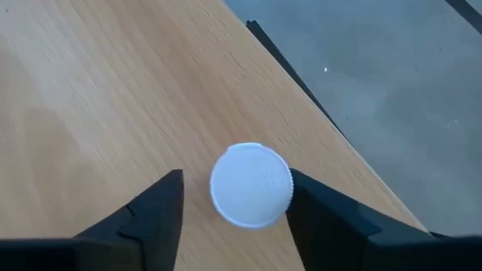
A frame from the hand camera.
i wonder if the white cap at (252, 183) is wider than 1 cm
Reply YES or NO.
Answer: YES.
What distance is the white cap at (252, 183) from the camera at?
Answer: 8.7 cm.
